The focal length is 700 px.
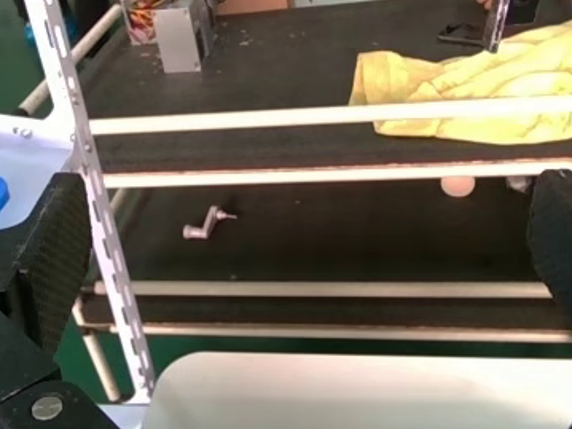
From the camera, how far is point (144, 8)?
1563 millimetres

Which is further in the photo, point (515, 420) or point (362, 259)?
point (362, 259)

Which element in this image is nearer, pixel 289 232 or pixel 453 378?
pixel 453 378

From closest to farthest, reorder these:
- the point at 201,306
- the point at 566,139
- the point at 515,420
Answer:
1. the point at 515,420
2. the point at 566,139
3. the point at 201,306

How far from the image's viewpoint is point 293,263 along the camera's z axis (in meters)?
1.50

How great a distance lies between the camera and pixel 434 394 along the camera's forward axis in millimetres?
786

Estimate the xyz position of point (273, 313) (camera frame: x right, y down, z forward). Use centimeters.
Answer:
(-2.7, 19.9, 143.6)

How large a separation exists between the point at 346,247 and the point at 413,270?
0.15 metres

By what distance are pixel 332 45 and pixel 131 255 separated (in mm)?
640

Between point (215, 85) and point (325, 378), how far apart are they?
0.78 meters

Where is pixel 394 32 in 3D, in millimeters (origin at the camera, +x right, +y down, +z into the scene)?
(241, -406, 1525)

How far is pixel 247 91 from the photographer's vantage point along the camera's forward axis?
4.513 ft

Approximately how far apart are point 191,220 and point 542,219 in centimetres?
149.3

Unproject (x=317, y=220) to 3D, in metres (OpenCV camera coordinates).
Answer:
(0.073, 0.012, 1.620)

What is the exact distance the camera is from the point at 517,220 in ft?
5.36

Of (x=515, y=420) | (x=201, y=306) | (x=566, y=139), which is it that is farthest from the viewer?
(x=201, y=306)

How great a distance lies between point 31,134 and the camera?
68.0cm

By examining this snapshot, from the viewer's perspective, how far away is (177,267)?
4.917ft

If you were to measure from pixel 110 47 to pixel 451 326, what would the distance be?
102.1 centimetres

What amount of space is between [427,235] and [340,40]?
48.0 centimetres

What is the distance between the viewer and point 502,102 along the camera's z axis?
110.3 centimetres

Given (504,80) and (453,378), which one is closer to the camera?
(453,378)

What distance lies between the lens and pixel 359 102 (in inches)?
49.96
